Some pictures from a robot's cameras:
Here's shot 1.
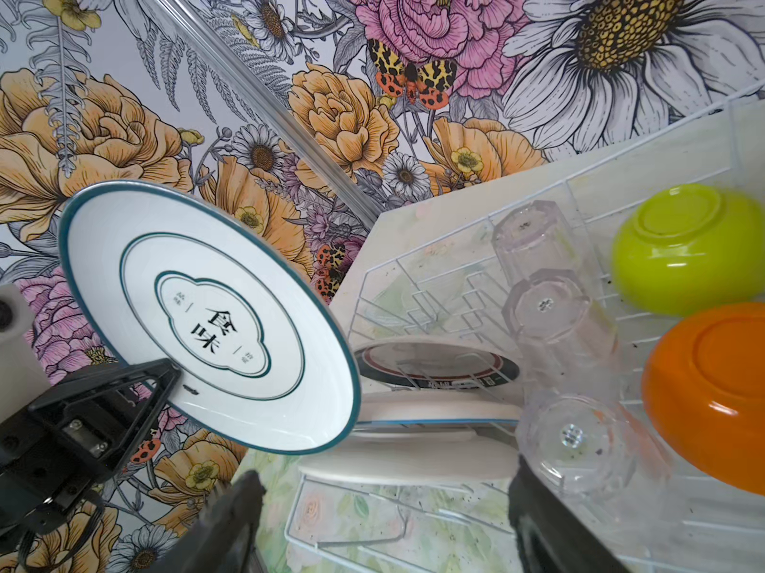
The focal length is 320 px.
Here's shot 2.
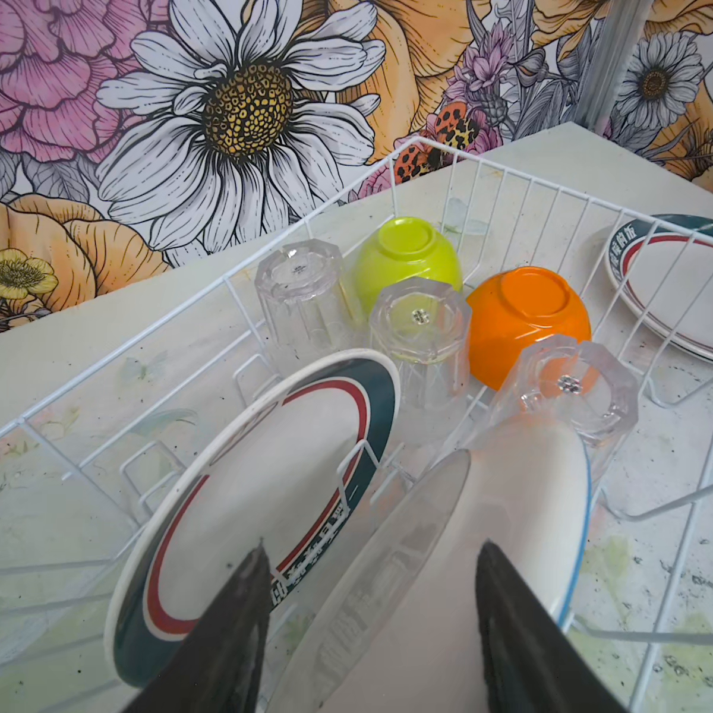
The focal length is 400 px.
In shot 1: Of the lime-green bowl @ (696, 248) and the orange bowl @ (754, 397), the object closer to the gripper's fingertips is the orange bowl.
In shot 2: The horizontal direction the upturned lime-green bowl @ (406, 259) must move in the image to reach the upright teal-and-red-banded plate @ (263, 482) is left.
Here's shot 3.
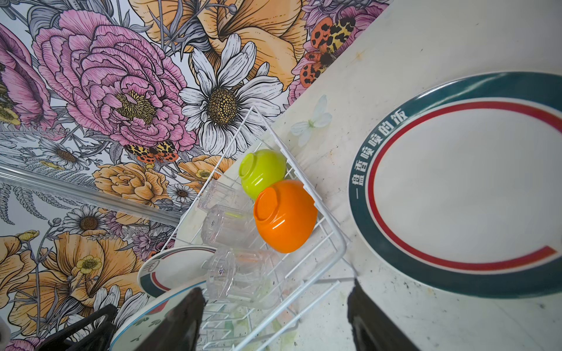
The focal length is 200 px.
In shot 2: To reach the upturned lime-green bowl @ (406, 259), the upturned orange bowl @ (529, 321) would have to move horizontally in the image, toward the left.
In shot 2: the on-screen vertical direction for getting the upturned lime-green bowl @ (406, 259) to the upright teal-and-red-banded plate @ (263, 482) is down
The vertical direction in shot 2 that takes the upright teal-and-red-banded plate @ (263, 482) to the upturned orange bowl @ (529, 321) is up.
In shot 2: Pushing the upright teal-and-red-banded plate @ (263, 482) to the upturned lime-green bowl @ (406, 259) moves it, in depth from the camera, farther
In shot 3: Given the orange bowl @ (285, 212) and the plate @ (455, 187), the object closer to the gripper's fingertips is the orange bowl.
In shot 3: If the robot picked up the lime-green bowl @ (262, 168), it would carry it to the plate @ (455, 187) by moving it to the right in the frame.
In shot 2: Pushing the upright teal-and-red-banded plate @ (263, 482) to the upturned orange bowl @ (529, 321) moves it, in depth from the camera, farther
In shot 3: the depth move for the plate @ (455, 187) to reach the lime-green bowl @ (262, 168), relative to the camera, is farther
